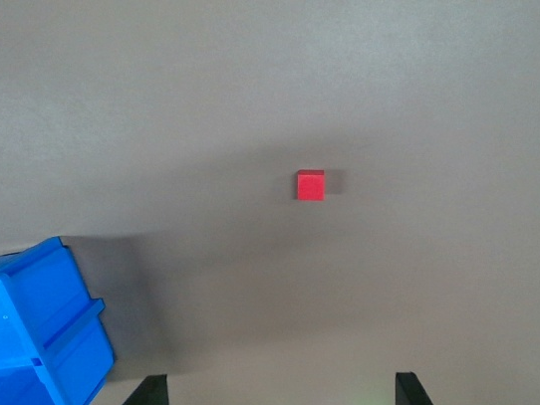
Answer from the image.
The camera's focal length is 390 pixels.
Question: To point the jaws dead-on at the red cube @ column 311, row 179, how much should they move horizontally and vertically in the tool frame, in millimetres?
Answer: To center the red cube @ column 311, row 179 on the tool axis, the gripper moves 18 mm right and 99 mm up.

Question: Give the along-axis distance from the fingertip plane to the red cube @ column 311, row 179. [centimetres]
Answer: The red cube @ column 311, row 179 is 36 cm ahead.

